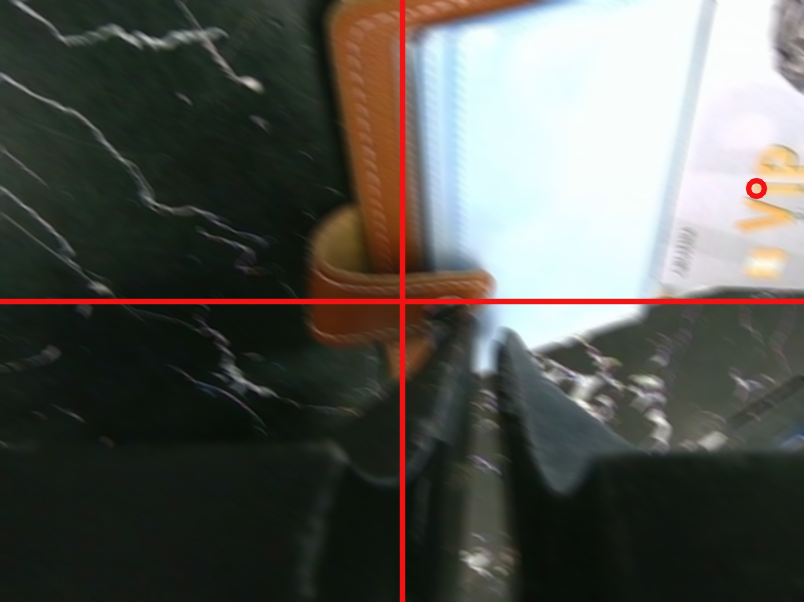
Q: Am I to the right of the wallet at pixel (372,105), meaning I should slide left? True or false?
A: True.
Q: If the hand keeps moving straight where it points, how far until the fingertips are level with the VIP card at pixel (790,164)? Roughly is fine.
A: 1 in.
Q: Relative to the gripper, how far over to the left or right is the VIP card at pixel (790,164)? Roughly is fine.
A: Right: 3 in.
